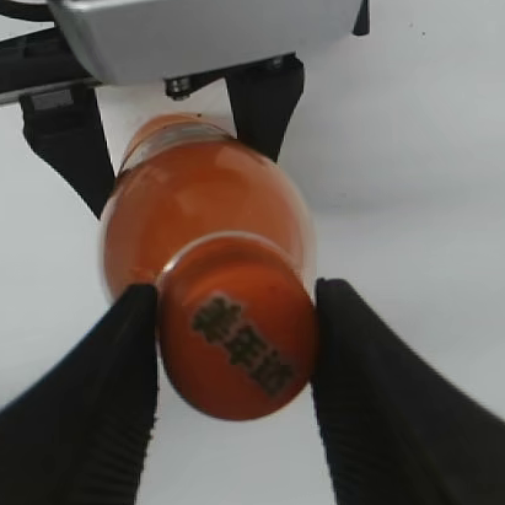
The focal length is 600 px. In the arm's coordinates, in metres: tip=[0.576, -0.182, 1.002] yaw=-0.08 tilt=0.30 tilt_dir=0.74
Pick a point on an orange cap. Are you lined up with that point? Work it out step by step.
Orange cap: pixel (238, 347)
Spot straight below the gripper: (237, 331)
Gap right in the picture: about -0.002 m
Gap up in the picture: about 0.002 m
Picture right, in the arm's axes = (cos(yaw), sin(yaw)) = (cos(-0.08), sin(-0.08)) = (0.997, -0.080)
Picture up, in the arm's axes = (-sin(yaw), cos(yaw)) = (0.080, 0.997)
Move = gap right * picture right + gap up * picture up = -0.002 * (0.997, -0.080) + 0.002 * (0.080, 0.997) = (-0.002, 0.002) m
Goal = tip + move = (0.576, -0.182) + (-0.002, 0.002) = (0.574, -0.180) m
Length of the move = sqrt((-0.002)^2 + 0.002^2) = 0.003 m
Lined up (within 0.02 m)? 0.003 < 0.02, so yes
